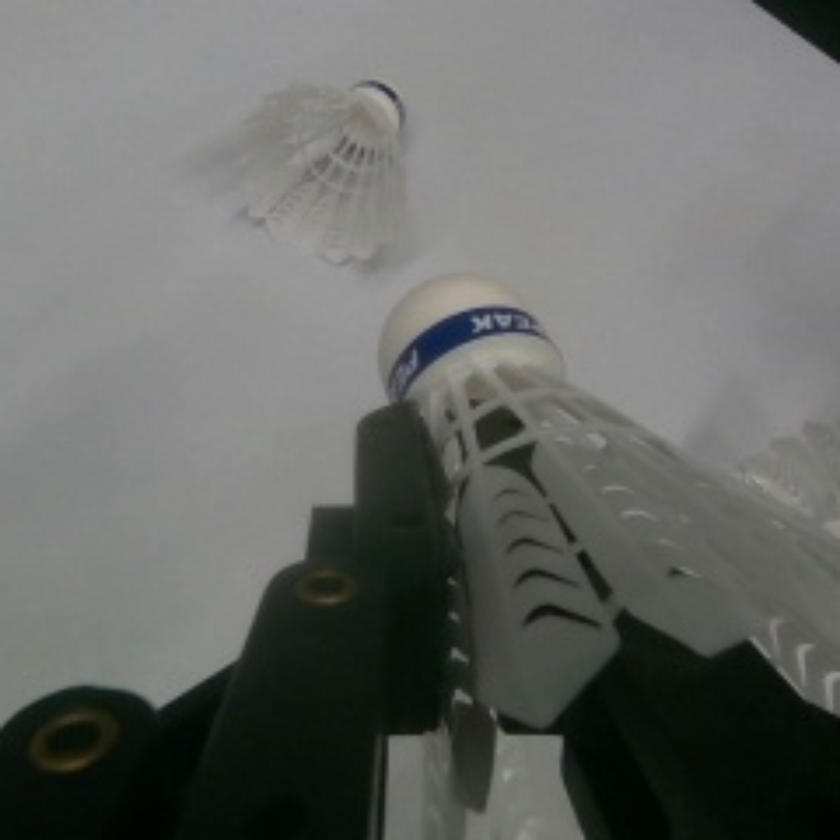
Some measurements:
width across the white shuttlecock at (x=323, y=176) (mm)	63
